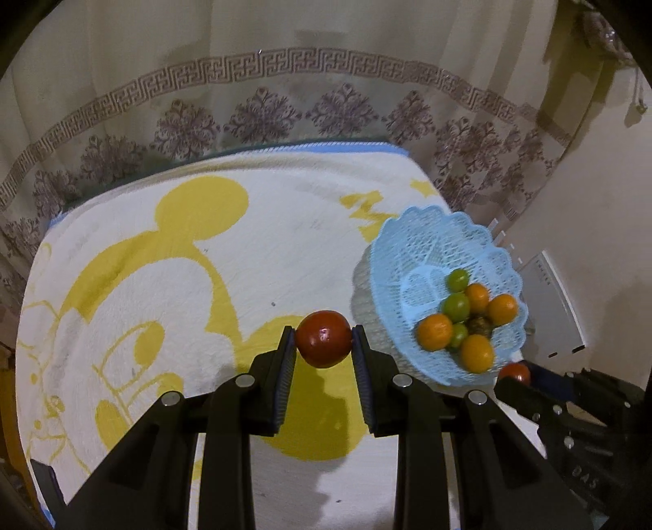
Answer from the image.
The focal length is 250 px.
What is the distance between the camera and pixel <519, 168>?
25.6 inches
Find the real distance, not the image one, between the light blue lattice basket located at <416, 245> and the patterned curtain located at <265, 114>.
13.5 inches
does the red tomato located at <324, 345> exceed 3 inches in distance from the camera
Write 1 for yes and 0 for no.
1
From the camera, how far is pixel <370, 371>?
3.3 inches
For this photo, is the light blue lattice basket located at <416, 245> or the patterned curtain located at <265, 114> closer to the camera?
The light blue lattice basket
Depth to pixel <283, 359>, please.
3.7 inches
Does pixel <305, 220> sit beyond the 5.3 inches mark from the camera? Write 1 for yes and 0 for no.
1
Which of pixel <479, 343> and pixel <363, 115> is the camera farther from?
Pixel <363, 115>
